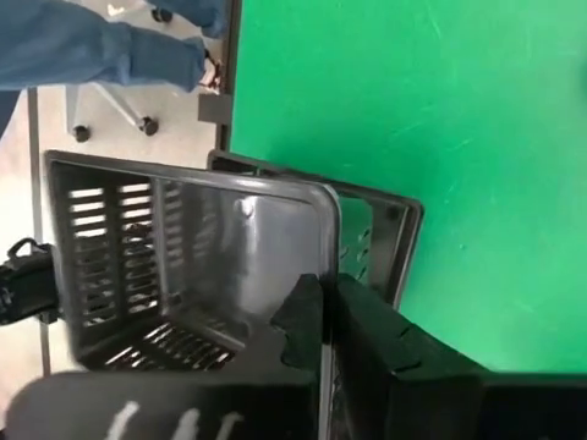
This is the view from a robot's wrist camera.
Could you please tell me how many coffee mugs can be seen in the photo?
None are visible.
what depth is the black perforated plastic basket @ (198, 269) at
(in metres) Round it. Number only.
0.23
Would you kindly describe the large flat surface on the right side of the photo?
It is a plain, bright green surface, like a tabletop.
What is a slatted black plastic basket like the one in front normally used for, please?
It is normally used for holding, storing or carrying items.
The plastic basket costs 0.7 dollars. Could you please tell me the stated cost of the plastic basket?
0.7 dollars
